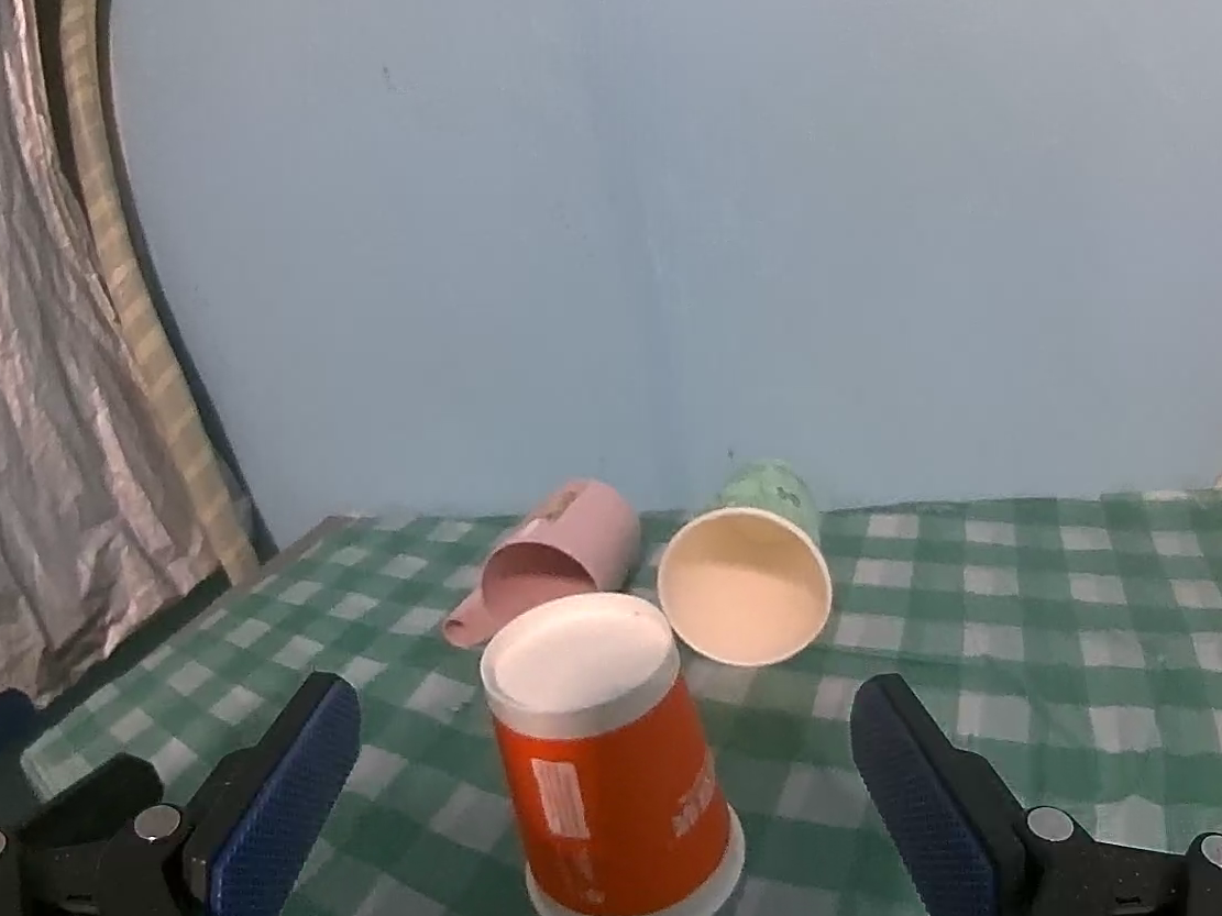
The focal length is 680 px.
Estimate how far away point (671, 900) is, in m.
0.202
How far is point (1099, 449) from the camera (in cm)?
37.9
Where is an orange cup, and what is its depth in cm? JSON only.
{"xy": [631, 834], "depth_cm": 18.8}
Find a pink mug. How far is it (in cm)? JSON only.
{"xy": [576, 540], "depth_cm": 36.1}
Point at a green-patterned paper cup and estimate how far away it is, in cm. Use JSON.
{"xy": [741, 575], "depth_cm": 38.0}
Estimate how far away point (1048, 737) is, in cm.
23.9
